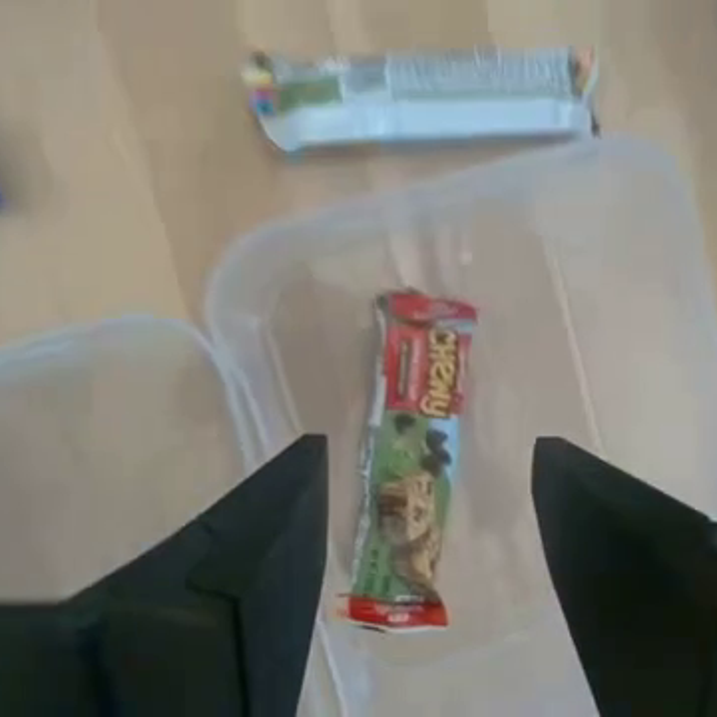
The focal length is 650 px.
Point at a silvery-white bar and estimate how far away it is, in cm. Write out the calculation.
Position in the image: (425, 98)
Endpoints: (250, 103), (588, 99)
Size in the image = sqrt((588 - 250)^2 + (103 - 99)^2) = 338 px
Actual size ≈ 13.1 cm
Distance = focal length * actual size / size in the image = 650 * 13.1 / 338 = 25.2 cm
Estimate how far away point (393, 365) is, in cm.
23.9
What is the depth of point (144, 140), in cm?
24.1
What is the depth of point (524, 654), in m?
0.275
